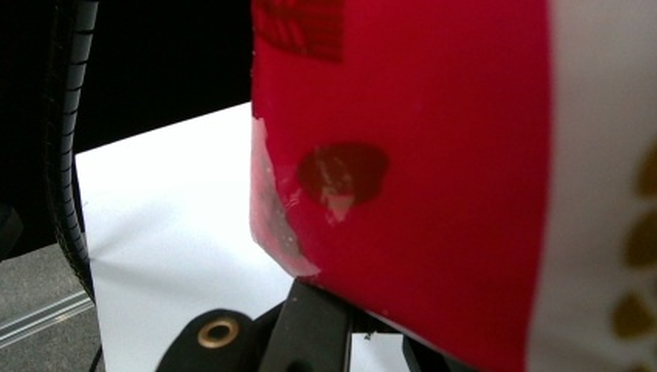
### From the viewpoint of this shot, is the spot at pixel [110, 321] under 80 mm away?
no

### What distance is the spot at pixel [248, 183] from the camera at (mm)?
~274 mm

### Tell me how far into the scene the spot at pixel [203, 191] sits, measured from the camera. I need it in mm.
~271 mm

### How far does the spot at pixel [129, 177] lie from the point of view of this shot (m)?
~0.297 m

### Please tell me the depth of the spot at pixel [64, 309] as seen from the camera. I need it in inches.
~41.2 in

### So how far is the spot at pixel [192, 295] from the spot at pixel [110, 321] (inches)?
~1.7 in

